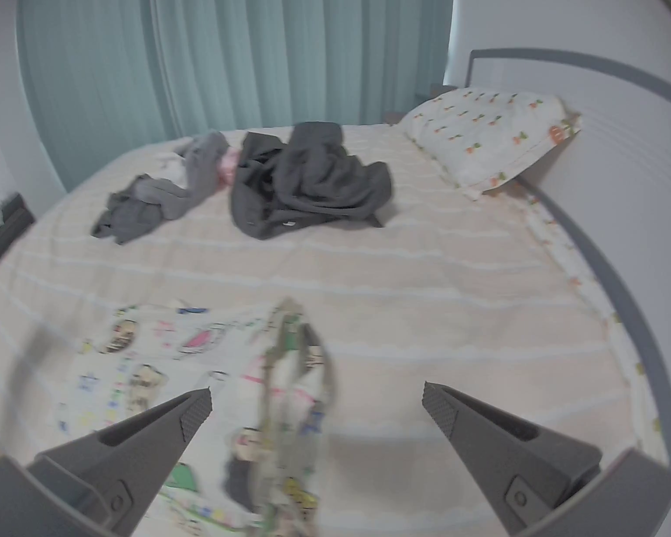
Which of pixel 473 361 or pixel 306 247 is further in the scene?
pixel 306 247

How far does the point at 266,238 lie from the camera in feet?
1.141

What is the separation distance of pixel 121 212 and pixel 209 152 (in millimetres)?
230

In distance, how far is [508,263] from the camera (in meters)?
0.331

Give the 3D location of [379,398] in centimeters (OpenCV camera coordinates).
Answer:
(4.2, 11.6, 18.6)

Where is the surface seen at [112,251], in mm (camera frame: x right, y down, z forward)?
(-445, -41, 326)

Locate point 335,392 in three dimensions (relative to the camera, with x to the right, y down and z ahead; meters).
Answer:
(0.002, 0.112, 0.188)

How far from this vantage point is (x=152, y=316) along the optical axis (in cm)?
21.2

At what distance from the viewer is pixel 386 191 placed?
344mm

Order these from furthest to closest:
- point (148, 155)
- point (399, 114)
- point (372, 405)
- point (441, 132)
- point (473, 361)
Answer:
point (399, 114) > point (148, 155) > point (441, 132) > point (473, 361) > point (372, 405)

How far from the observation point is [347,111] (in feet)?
3.921

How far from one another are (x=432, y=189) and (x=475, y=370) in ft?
1.354

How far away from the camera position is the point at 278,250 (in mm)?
330

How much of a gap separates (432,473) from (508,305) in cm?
23.4

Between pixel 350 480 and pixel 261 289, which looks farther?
pixel 261 289

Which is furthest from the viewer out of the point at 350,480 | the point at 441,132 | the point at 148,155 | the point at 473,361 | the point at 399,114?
the point at 399,114

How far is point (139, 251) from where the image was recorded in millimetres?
325

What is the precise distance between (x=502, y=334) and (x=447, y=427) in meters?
0.230

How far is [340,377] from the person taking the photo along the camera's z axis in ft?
0.652

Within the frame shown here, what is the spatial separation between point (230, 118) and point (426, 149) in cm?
118.6

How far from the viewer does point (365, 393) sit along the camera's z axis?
0.188 metres

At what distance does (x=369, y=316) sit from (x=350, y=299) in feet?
0.106

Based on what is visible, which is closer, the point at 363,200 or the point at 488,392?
the point at 488,392
